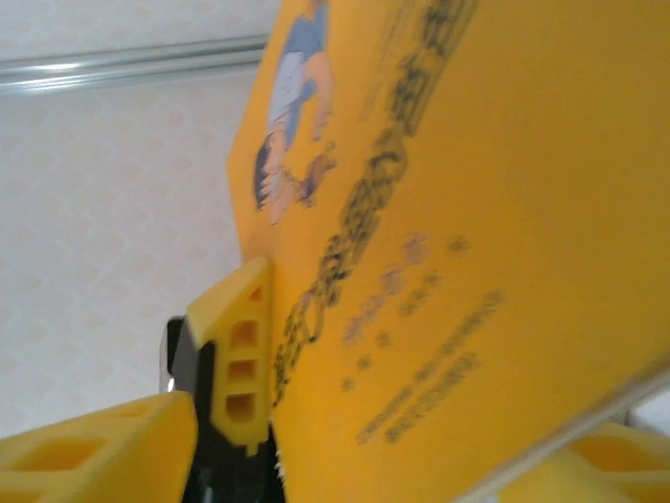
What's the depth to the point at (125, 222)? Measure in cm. 56.3 centimetres.
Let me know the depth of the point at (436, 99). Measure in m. It's about 0.077 metres away.
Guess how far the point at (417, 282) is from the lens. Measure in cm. 7.6 centimetres from the camera.
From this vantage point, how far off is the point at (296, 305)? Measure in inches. Estimated at 4.9 inches.
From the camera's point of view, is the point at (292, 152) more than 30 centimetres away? no
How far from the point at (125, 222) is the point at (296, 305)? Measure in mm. 523 millimetres
